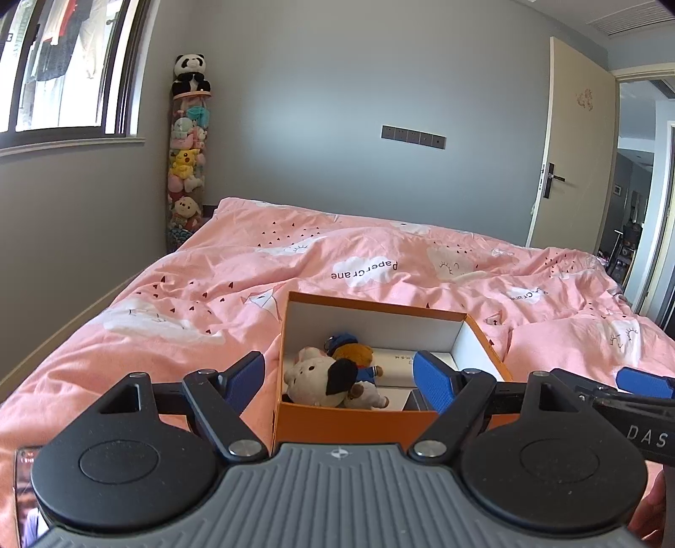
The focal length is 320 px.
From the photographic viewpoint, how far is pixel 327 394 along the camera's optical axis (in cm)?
34.9

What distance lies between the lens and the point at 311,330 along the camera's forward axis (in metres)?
0.473

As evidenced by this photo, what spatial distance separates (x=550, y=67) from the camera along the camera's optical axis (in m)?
1.481

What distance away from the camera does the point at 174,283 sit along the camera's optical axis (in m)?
0.604

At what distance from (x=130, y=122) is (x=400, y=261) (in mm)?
1723

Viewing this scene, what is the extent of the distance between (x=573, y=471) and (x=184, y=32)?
8.248 ft

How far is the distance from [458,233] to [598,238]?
5.799 feet

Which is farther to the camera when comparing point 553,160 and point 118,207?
point 553,160

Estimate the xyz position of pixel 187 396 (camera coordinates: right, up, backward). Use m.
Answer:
(-0.045, -0.034, -0.082)

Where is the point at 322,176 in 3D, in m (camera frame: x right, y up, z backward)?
(-0.106, 0.682, -1.973)

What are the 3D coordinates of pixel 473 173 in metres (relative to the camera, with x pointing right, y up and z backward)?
(0.916, 0.728, -1.902)

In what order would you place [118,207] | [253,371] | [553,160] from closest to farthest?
[253,371] → [118,207] → [553,160]

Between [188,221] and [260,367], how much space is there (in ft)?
6.784

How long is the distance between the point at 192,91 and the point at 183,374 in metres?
1.966

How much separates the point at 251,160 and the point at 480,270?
1611 millimetres

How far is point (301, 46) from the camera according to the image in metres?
1.645

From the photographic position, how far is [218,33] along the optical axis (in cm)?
156.8

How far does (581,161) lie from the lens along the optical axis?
5.447 ft

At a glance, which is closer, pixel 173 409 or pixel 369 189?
pixel 173 409

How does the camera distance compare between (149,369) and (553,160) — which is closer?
(149,369)

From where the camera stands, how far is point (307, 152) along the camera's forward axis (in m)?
1.915

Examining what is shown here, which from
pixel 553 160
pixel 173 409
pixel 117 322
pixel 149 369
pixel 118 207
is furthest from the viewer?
pixel 553 160

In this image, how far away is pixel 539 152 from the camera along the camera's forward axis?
1750 millimetres
